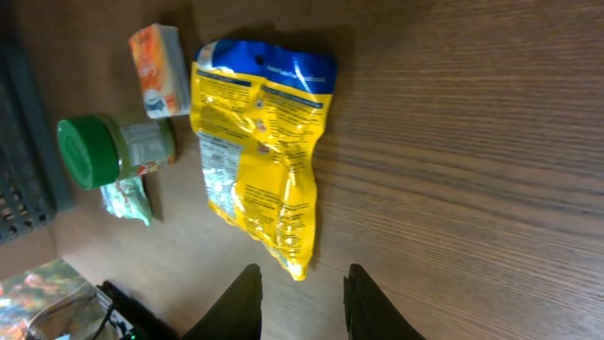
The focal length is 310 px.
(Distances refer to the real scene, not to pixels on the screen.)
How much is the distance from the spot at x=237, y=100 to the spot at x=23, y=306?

They're about 289.7 cm apart.

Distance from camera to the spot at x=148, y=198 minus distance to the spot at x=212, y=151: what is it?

My estimate is 15.4 cm.

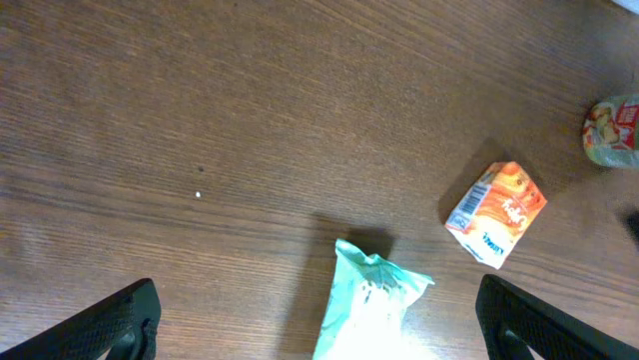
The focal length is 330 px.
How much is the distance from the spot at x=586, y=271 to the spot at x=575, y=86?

They're about 19.3 cm apart.

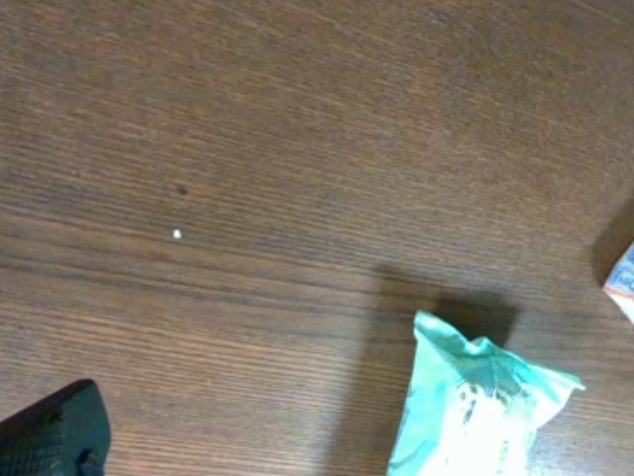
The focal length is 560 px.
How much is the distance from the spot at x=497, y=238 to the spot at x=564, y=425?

They're about 10.7 cm apart.

